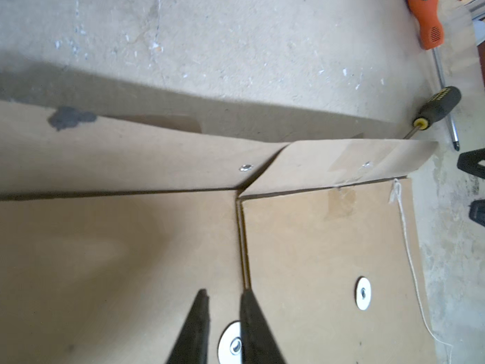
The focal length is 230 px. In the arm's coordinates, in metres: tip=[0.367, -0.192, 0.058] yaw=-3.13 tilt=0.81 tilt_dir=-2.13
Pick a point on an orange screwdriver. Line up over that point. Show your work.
Orange screwdriver: pixel (425, 9)
Going straight down, the gripper lands at: (192, 282)
Offset right in the picture ≈ 0.320 m
Offset up in the picture ≈ 0.293 m
Picture right, in the arm's axes = (cos(yaw), sin(yaw)) = (cos(-3.13), sin(-3.13)) = (-1.000, -0.012)
Picture up, in the arm's axes = (-sin(yaw), cos(yaw)) = (0.012, -1.000)
Move = offset right × picture right + offset up × picture up = 0.320 × (-1.000, -0.012) + 0.293 × (0.012, -1.000) = (-0.316, -0.297) m
Target = tip + move = (0.367, -0.192) + (-0.316, -0.297) = (0.051, -0.489) m
Length of the move = √((-0.316)² + (-0.297)²) = 0.434 m
Lined up before the move (within 0.02 m)? 0.434 ≥ 0.02, so no
